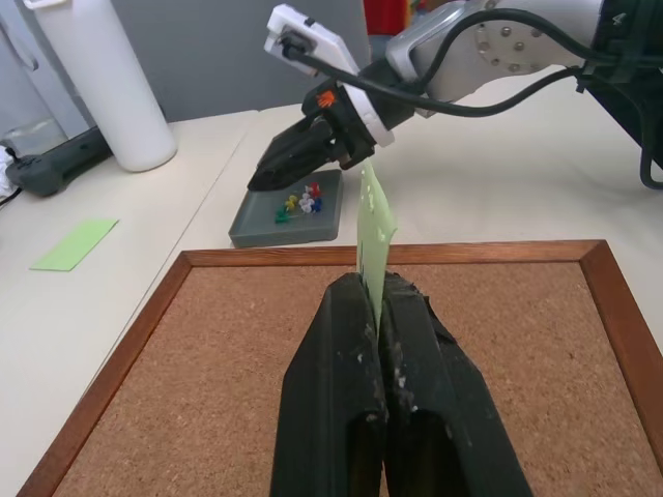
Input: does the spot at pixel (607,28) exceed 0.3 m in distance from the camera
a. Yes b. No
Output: b. No
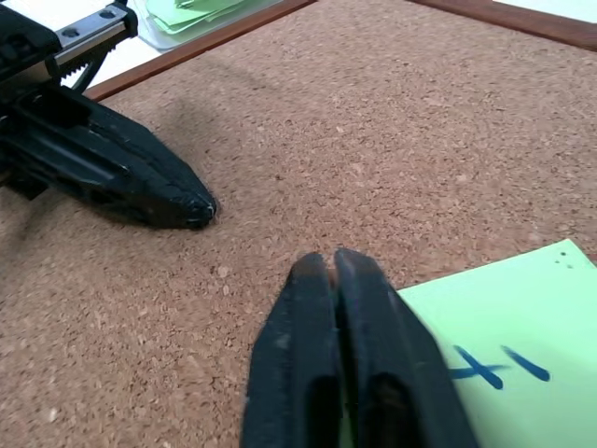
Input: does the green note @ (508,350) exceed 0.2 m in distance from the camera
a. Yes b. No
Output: b. No
